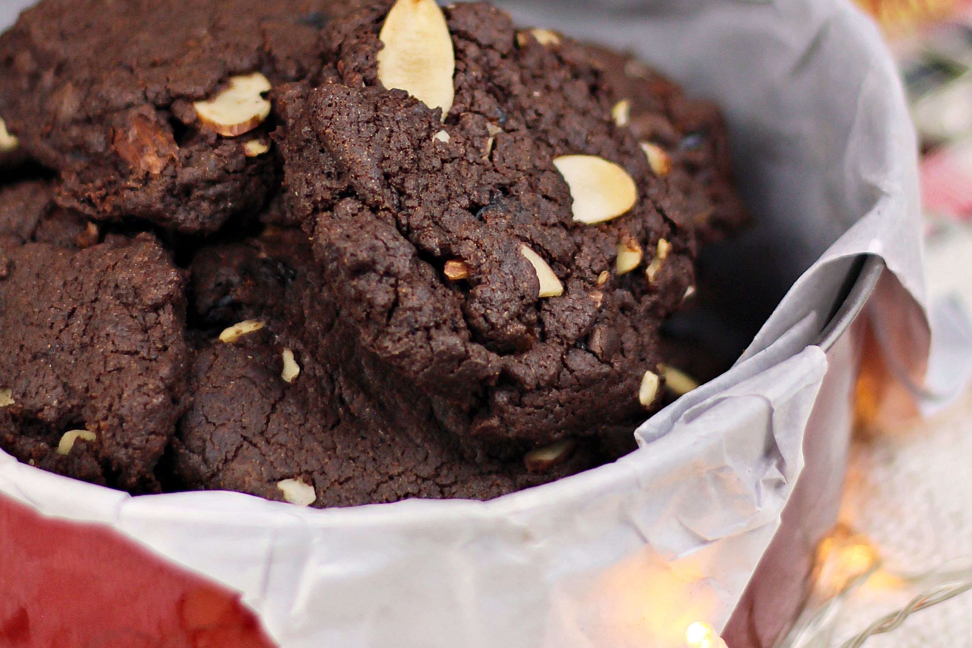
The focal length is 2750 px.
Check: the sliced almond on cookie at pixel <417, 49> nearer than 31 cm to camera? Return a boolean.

false

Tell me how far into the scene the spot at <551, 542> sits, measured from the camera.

36.8 cm

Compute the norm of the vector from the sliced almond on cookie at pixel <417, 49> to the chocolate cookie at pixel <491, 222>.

2.9 cm

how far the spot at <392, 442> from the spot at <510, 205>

3.8 cm

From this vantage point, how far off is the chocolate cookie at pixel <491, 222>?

39.0 cm

